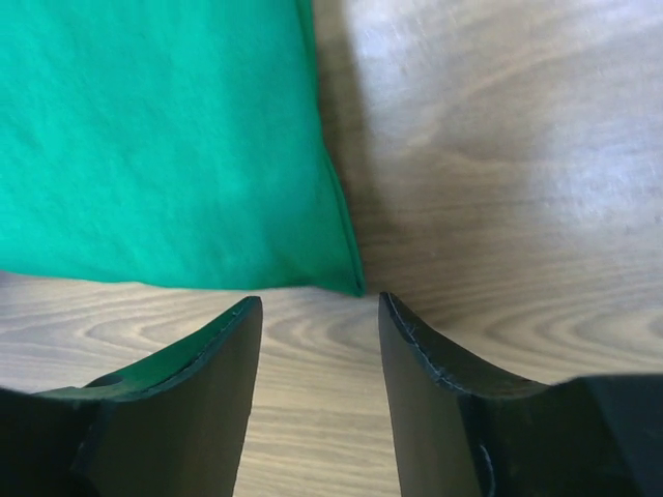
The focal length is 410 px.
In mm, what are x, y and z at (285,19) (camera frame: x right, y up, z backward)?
(-12, 60, -104)

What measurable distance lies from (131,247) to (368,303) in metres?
0.090

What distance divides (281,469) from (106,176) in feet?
0.560

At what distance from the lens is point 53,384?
0.272 metres

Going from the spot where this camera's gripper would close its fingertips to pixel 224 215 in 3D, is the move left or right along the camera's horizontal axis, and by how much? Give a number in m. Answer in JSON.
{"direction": "left", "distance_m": 0.028}

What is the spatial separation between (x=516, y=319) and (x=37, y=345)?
279 millimetres

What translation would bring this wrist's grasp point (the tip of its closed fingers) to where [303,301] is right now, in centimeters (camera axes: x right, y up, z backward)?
(-0.7, -0.1, -1.4)

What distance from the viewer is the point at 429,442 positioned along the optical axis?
71mm

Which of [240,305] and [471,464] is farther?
[240,305]

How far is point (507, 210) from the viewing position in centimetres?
12.1

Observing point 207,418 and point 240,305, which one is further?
point 240,305

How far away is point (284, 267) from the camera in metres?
0.129

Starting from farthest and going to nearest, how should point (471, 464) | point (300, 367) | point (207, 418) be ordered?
point (300, 367)
point (207, 418)
point (471, 464)

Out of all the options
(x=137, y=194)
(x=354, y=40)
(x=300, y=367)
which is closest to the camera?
(x=354, y=40)

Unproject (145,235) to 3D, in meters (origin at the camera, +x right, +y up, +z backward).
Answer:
(-0.066, 0.006, -0.143)

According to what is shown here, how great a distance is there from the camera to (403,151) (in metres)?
0.124

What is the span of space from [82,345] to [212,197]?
17.3cm

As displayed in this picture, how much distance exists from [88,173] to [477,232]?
134 mm

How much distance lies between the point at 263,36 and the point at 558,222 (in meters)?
0.096

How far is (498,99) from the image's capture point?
109 mm

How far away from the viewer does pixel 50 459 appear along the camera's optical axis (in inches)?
1.73

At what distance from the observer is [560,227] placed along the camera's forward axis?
0.384 ft

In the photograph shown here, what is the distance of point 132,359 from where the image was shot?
22.5cm

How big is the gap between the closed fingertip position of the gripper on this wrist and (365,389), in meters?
0.048

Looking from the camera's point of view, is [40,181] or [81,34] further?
[40,181]

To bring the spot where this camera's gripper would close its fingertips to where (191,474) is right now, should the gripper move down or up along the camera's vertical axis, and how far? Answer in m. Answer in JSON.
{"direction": "down", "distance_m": 0.023}

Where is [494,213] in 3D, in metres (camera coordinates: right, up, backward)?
(0.048, 0.011, -0.122)
